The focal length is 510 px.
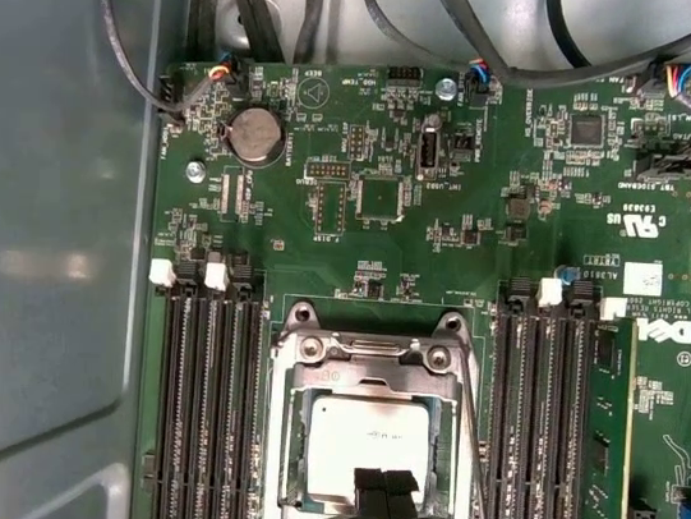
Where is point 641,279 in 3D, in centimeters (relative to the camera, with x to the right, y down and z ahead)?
(10.6, 0.7, 18.0)

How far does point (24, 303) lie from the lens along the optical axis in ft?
0.447

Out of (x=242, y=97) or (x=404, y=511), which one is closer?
(x=404, y=511)

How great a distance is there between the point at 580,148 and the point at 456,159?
4.5 centimetres

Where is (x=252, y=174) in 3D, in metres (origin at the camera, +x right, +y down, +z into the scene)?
(-0.036, -0.033, 0.197)

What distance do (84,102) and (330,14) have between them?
10.7 centimetres

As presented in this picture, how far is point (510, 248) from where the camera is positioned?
18.5 centimetres

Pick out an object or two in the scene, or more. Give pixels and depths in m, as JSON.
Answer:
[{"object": "cpu cover", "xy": [372, 352], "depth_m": 0.181}]

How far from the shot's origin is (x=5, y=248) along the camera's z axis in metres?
0.129

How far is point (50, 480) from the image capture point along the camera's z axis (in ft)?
0.487

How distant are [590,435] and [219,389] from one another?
13.4cm

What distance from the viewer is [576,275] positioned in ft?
0.569

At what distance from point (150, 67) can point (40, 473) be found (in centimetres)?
14.5

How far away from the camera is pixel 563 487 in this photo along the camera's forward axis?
0.576 feet

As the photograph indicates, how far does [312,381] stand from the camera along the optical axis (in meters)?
0.181

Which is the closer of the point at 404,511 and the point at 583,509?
the point at 404,511

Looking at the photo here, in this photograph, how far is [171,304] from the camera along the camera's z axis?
0.623ft

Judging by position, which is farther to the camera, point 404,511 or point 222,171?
point 222,171
